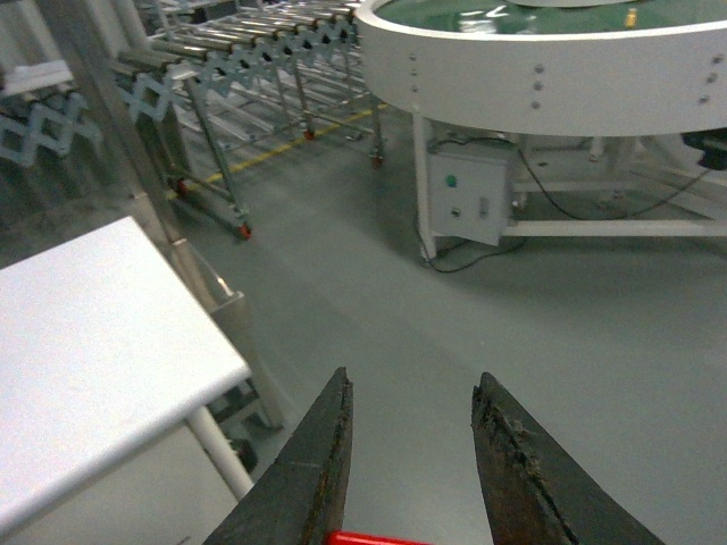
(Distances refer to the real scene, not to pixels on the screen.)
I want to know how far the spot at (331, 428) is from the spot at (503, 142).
About 155.7 centimetres.
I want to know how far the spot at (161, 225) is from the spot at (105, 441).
About 86.5 centimetres.
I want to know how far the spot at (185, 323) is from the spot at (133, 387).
About 10.0 centimetres.
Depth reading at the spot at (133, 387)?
About 48.8 centimetres.
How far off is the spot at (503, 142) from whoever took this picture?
About 149.0 centimetres.
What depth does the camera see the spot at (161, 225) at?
About 119.4 centimetres.
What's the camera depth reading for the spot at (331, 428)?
About 8.0 centimetres.
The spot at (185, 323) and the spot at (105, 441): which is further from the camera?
The spot at (185, 323).
